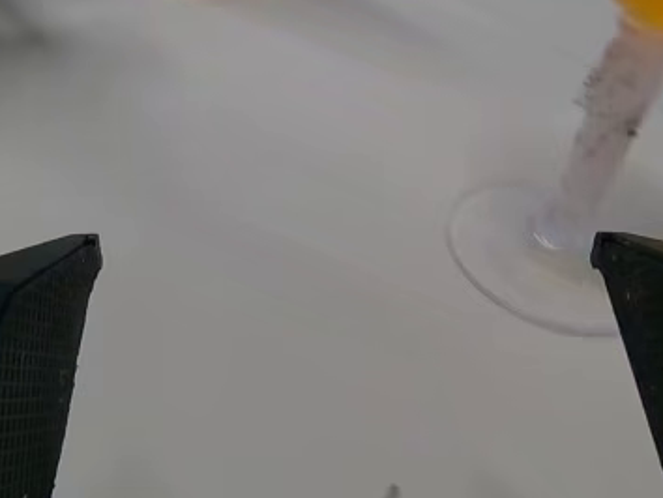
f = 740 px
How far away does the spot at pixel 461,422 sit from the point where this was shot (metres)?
0.184
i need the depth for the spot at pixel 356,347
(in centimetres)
19.5
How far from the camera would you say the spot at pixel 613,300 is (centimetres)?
10.4
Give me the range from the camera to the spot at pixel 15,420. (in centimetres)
7.3
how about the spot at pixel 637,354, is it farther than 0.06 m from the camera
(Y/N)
Y.
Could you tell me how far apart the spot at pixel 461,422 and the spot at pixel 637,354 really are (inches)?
3.6
